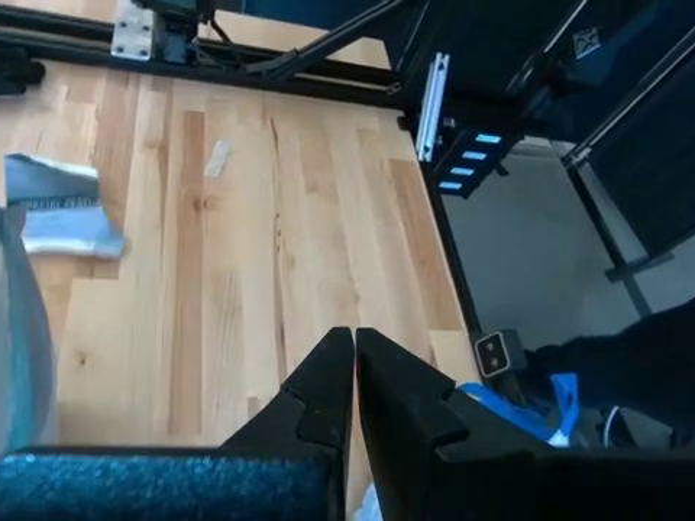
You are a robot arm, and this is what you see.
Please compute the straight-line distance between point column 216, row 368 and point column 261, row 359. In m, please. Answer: Around 0.047 m, point to point.
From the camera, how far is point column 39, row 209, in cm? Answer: Point column 39, row 209 sits about 47.7 cm away.
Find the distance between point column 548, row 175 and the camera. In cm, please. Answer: Close to 220.9 cm.
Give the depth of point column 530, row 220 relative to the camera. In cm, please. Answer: Close to 201.1 cm.
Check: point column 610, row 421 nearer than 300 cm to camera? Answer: yes
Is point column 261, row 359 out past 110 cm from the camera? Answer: no
